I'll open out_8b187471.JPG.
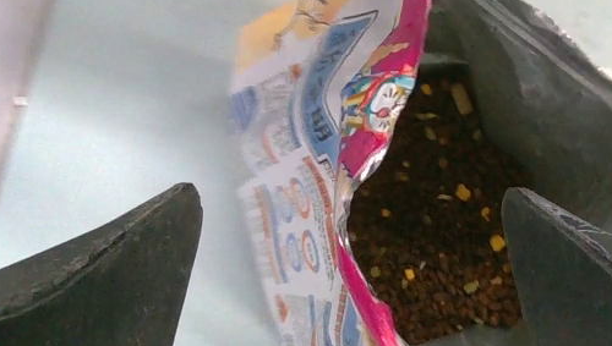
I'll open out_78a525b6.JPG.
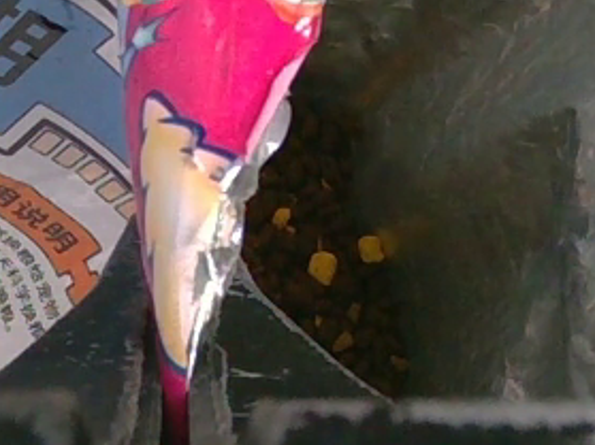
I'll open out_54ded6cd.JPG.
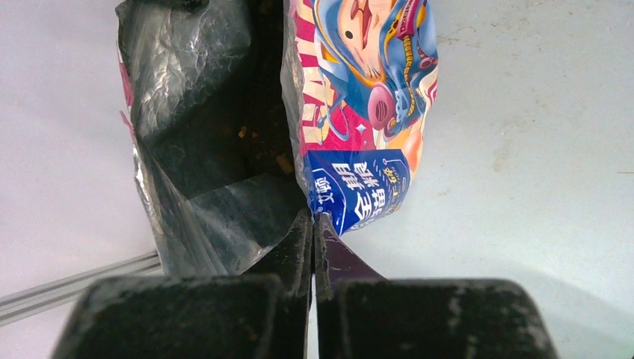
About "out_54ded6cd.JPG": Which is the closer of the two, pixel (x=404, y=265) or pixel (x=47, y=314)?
Depth-wise, of pixel (x=404, y=265) and pixel (x=47, y=314), the nearer is pixel (x=404, y=265).
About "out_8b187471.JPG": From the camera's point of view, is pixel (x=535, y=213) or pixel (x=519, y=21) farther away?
Comparing pixel (x=535, y=213) and pixel (x=519, y=21), the more distant object is pixel (x=519, y=21).
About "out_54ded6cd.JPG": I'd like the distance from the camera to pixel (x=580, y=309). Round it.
Pixel (x=580, y=309) has a depth from the camera of 31cm.
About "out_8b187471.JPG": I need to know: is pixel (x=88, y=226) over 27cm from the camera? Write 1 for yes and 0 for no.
1
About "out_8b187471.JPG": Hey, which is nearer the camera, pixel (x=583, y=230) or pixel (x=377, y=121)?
For pixel (x=583, y=230) versus pixel (x=377, y=121), closer to the camera is pixel (x=583, y=230).
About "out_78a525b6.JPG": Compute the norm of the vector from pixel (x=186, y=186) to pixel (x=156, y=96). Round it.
Straight-line distance, pixel (x=186, y=186) to pixel (x=156, y=96): 1cm.
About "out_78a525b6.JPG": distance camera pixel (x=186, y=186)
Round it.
The estimated depth of pixel (x=186, y=186) from the camera is 9cm.
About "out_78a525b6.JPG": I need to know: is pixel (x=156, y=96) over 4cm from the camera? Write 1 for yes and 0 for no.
1
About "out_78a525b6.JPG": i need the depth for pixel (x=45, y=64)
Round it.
Pixel (x=45, y=64) appears at a camera distance of 13cm.
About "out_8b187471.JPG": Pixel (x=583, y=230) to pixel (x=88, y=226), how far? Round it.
Taking depth into account, pixel (x=583, y=230) and pixel (x=88, y=226) are 62cm apart.
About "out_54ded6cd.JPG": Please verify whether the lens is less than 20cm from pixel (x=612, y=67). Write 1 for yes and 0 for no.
0
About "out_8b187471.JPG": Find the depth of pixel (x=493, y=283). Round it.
The camera sees pixel (x=493, y=283) at a depth of 34cm.
